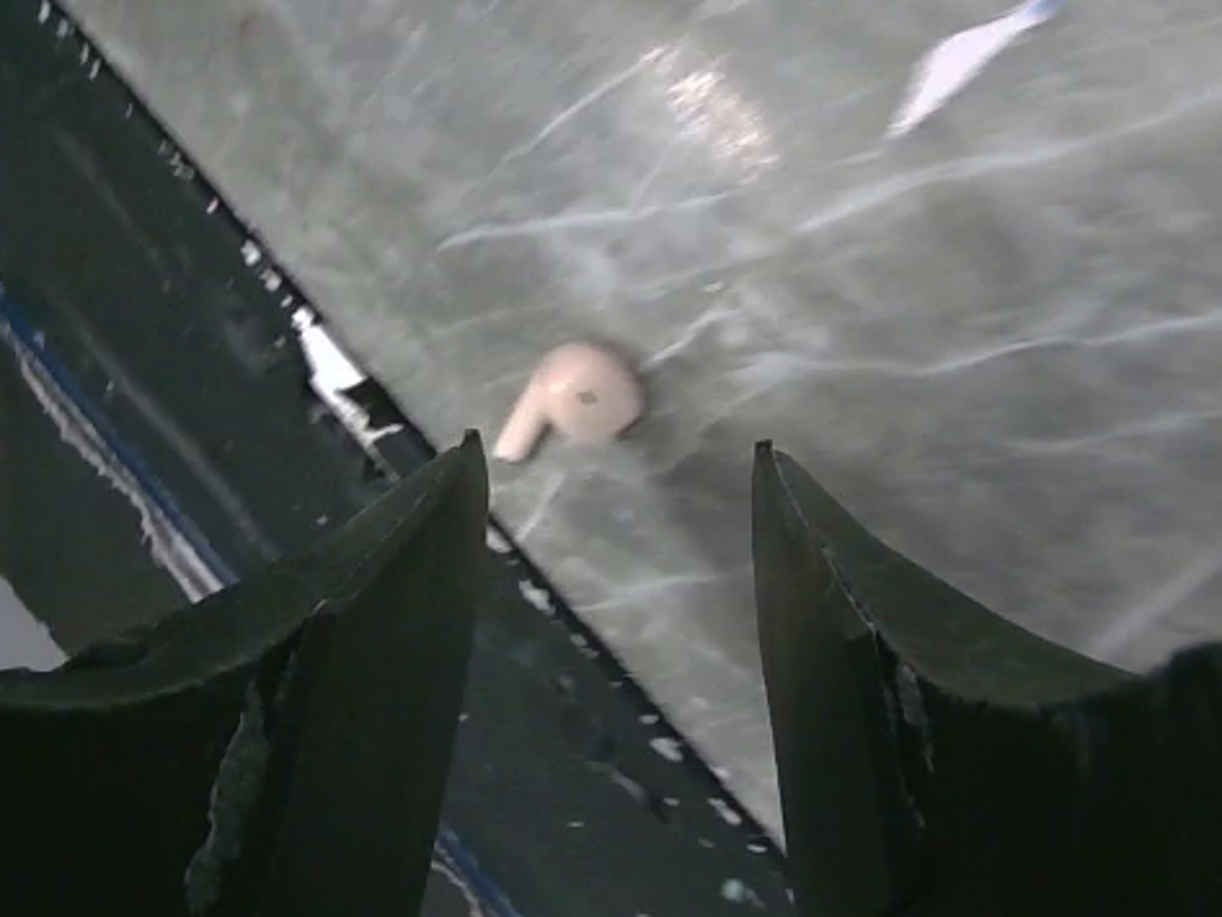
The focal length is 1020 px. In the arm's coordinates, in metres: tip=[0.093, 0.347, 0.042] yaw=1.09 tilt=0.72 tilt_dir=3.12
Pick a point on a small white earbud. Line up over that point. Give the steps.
Small white earbud: pixel (585, 391)
Spot straight below the gripper: (685, 414)
Gap right in the picture ~ -0.015 m
Gap up in the picture ~ 0.005 m
Picture right, in the arm's axes = (cos(yaw), sin(yaw)) = (cos(1.09), sin(1.09)) = (0.462, 0.887)
Picture up, in the arm's axes = (-sin(yaw), cos(yaw)) = (-0.887, 0.462)
Move = gap right * picture right + gap up * picture up = -0.015 * (0.462, 0.887) + 0.005 * (-0.887, 0.462) = (-0.011, -0.011) m
Goal = tip + move = (0.093, 0.347) + (-0.011, -0.011) = (0.082, 0.336) m
Length of the move = sqrt((-0.011)**2 + (-0.011)**2) = 0.016 m
Lined up before the move (within 0.02 m)? 0.016 < 0.02, so yes
